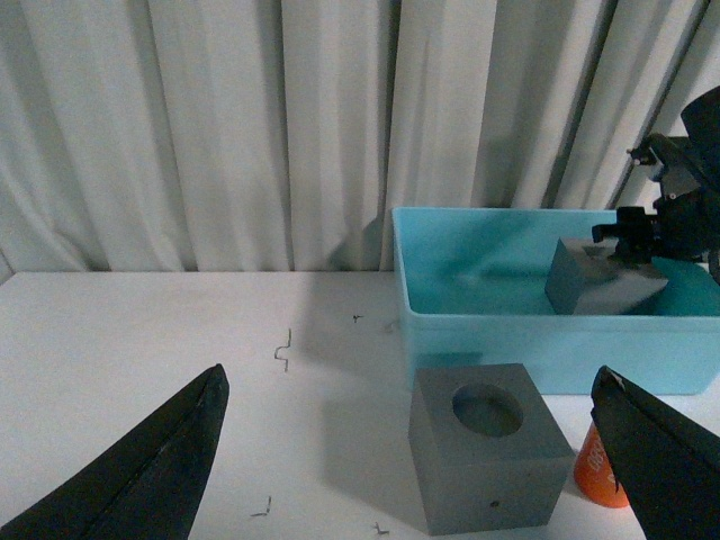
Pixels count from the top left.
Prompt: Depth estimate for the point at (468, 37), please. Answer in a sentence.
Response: That's 0.463 m.

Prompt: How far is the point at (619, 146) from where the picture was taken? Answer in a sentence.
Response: The point at (619, 146) sits about 0.538 m away.

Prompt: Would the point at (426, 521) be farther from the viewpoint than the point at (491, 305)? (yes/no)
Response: No.

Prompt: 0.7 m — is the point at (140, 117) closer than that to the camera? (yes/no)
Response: Yes.

